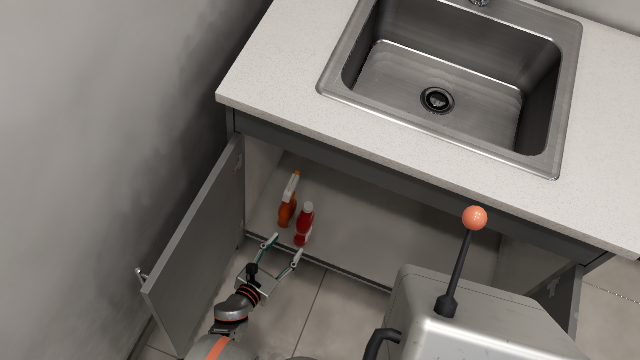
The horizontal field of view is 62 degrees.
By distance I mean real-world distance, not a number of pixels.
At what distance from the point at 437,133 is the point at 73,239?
29.42 inches

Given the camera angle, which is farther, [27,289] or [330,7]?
[330,7]

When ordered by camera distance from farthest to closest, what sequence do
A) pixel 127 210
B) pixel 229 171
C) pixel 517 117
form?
pixel 517 117 → pixel 229 171 → pixel 127 210

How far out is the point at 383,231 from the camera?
1.819 metres

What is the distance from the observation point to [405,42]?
1.458m

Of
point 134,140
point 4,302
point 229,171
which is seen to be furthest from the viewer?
point 229,171

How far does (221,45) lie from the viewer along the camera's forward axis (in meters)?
1.386

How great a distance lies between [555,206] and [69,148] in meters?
0.903

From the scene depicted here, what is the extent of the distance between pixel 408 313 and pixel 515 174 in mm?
679

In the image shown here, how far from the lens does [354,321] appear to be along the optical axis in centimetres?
182.3

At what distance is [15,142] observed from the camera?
751 millimetres

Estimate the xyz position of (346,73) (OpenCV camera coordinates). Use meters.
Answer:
(0.061, -0.245, 1.233)

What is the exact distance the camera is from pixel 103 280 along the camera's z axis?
4.010ft

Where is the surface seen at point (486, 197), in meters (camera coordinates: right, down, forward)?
(0.329, 0.035, 1.059)

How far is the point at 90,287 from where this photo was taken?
116.9cm

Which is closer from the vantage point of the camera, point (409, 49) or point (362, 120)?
point (362, 120)

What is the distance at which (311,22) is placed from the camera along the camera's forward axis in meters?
1.236

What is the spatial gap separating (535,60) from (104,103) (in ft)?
3.373

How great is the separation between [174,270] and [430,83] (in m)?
0.796

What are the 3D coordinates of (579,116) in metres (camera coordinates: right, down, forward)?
(0.575, -0.141, 1.187)

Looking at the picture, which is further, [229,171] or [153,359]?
[153,359]

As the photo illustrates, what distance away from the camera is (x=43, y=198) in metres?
0.868

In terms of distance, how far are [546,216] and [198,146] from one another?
3.038ft
